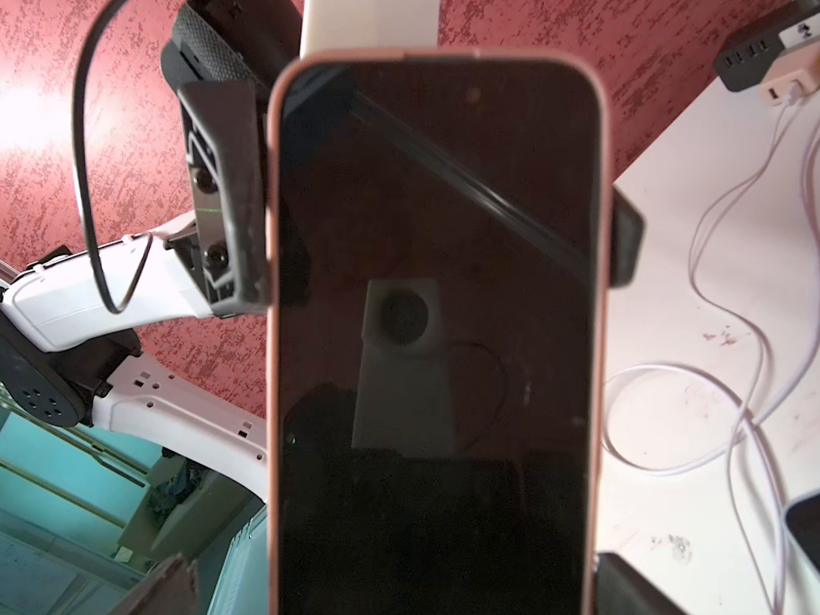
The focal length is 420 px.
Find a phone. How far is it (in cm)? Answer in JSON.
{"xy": [492, 136], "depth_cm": 8.2}
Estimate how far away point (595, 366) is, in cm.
9.0
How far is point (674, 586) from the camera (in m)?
0.248
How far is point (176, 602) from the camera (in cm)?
8.8
